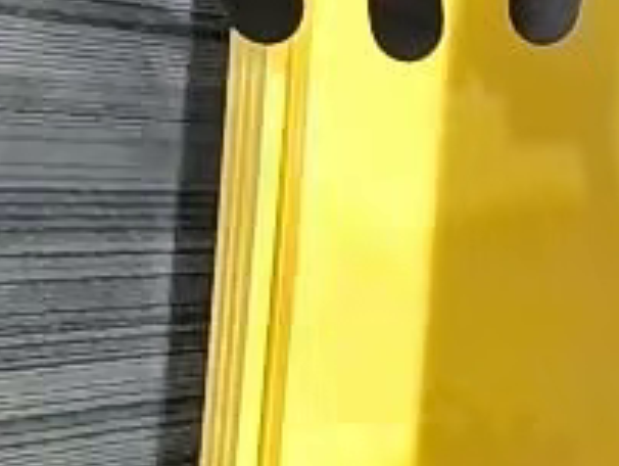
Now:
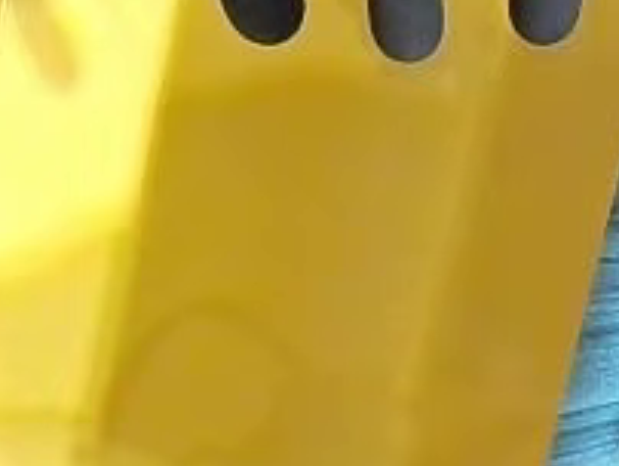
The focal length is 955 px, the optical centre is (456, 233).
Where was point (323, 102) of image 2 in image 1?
[576, 195]
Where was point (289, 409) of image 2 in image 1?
out of view
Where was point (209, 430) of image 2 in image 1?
out of view
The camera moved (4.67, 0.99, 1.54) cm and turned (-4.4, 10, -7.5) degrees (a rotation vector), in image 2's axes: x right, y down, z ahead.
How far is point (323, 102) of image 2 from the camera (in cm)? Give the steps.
Match in image 1: (576, 195)
Lens distortion: small
Without the rotation = (576, 195) rotated by (4.4, -10, 7.5) degrees = (418, 127)
Shift in x = 418 - 323 = 95 px
Pixels from centre = 418 - 456 = -38 px
Depth = (focal length · move right - pixels from centre · move ahead) / shift = (955 · 4.67 - (-38) · 1.54) / 95 = (4459.85 - (-58.52)) / 95 = 4518.37 / 95 = 47.6 cm
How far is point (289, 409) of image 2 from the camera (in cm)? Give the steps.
Match in image 1: out of view, so can't triangulate
Depth ≈ 50.5 cm
